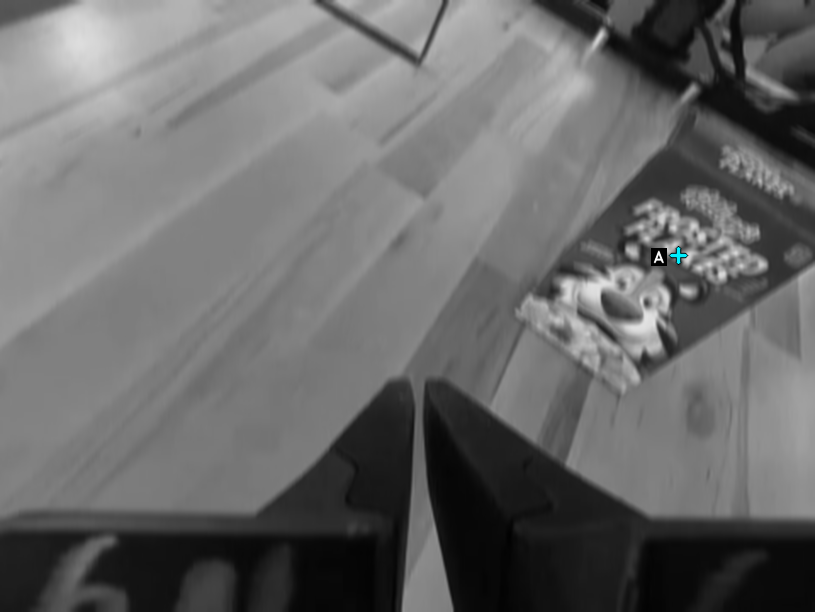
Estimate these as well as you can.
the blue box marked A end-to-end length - 4.9 inches
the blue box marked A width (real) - 2.8 inches
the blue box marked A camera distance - 9.2 inches
